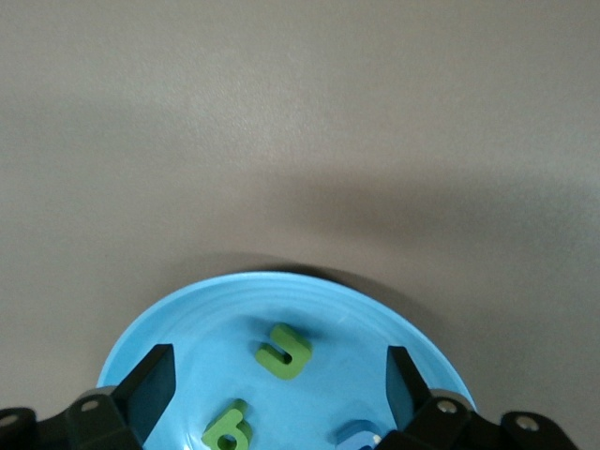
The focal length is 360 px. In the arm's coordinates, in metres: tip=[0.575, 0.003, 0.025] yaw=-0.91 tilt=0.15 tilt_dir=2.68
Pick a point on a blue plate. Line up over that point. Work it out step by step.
Blue plate: pixel (217, 319)
Spot straight below the gripper: (287, 347)
Error right in the picture ≈ -0.037 m
Error up in the picture ≈ 0.011 m
Picture right, in the arm's axes = (cos(yaw), sin(yaw)) = (cos(-0.91), sin(-0.91)) = (0.614, -0.790)
Picture up, in the arm's axes = (-sin(yaw), cos(yaw)) = (0.790, 0.614)
Move = error right × picture right + error up × picture up = -0.037 × (0.614, -0.790) + 0.011 × (0.790, 0.614) = (-0.014, 0.036) m
Target = tip + move = (0.575, 0.003) + (-0.014, 0.036) = (0.561, 0.039) m
Length of the move = √((-0.014)² + 0.036²) = 0.039 m
Already lined up (within 0.02 m)? 0.039 ≥ 0.02, so no
